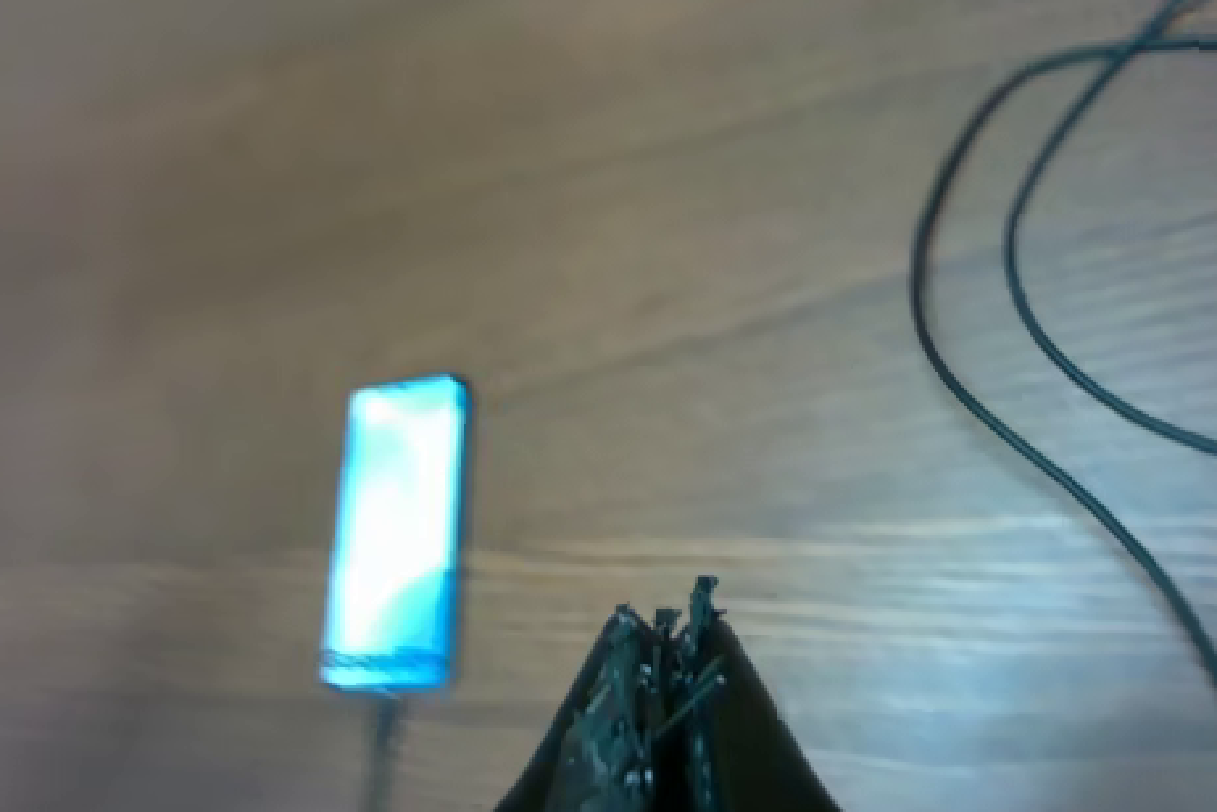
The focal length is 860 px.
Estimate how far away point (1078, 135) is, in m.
0.379
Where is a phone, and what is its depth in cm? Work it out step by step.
Position in the image: (391, 618)
Endpoints: (384, 690), (415, 381)
Span in the image = √((415 - 384)² + (690 - 381)²) = 311 px
Real span ≈ 15.7 cm
Distance from the camera = focal length · real span / span in the image = 860 · 15.7 / 311 = 43.4 cm
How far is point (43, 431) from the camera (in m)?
0.599
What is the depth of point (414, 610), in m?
0.421
